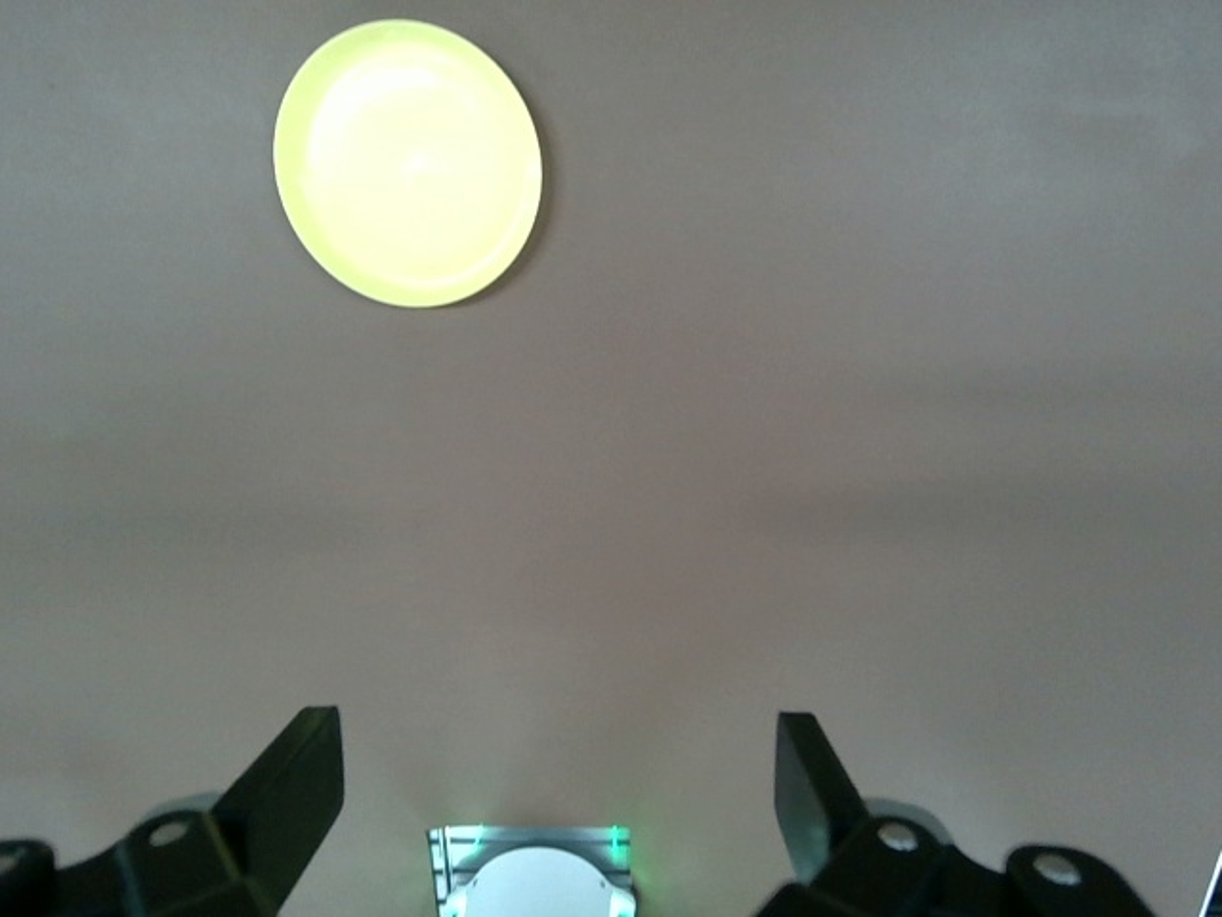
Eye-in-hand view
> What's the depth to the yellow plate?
Looking through the camera, the yellow plate is about 520 mm away.
